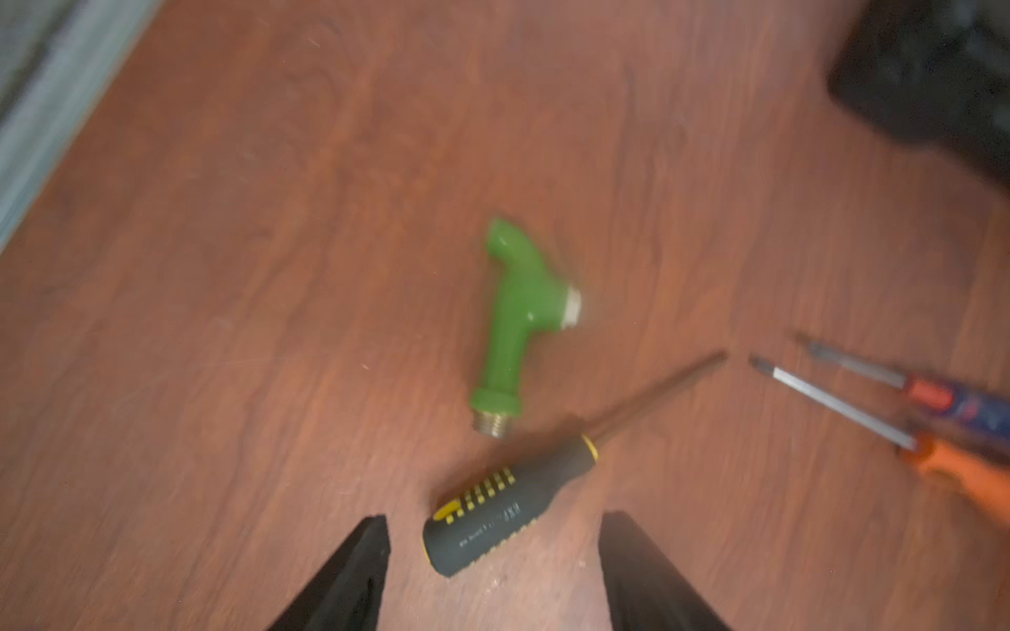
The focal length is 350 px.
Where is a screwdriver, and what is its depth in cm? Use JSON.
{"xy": [503, 505], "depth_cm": 16.8}
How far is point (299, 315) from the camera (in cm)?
19.5
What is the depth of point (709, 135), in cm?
22.4
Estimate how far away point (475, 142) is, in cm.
21.3
